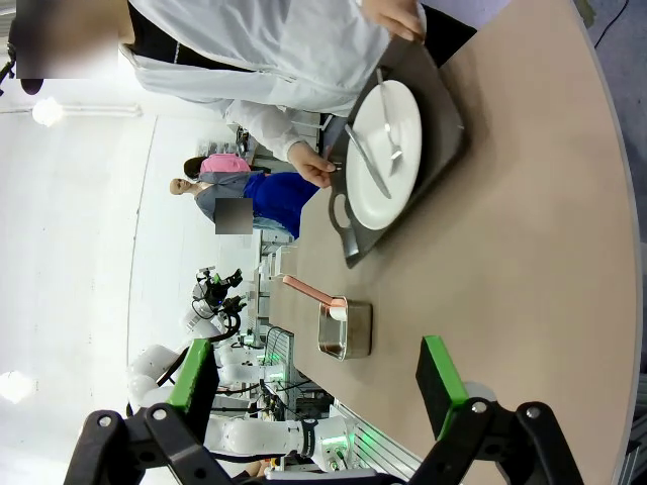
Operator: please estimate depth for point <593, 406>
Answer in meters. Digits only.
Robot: 0.231
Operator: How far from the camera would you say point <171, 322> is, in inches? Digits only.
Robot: 185.3
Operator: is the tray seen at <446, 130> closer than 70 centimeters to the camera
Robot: Yes
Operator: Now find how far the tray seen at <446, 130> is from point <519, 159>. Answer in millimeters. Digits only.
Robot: 130
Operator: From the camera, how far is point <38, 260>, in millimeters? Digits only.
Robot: 3993
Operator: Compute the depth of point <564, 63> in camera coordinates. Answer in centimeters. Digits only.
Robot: 28.5
